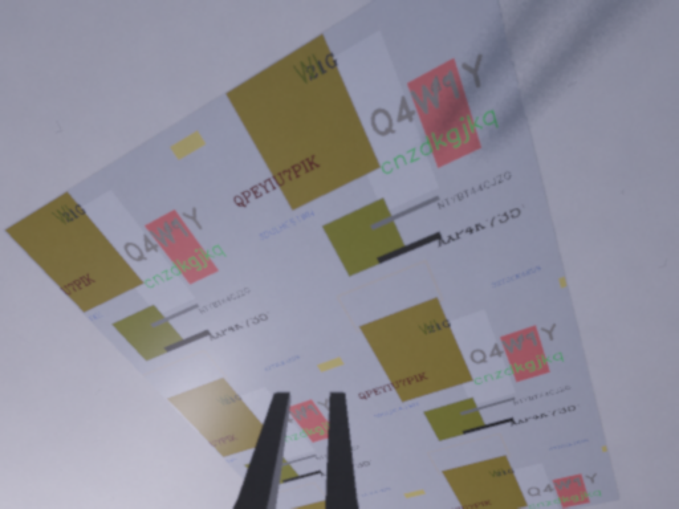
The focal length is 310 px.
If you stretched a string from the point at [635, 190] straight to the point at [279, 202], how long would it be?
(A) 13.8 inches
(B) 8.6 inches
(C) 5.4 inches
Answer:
(C)
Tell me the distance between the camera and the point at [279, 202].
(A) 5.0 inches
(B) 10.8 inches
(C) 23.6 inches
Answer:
(A)
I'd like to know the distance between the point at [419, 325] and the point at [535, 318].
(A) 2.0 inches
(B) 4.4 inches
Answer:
(A)
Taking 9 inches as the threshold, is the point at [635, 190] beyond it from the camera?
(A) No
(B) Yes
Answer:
(A)
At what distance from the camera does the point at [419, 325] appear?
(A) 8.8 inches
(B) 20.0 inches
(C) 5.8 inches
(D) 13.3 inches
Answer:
(C)
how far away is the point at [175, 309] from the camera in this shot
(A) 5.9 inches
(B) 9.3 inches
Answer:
(A)
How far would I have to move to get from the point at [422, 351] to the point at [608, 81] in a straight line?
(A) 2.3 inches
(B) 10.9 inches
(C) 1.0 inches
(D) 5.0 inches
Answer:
(D)
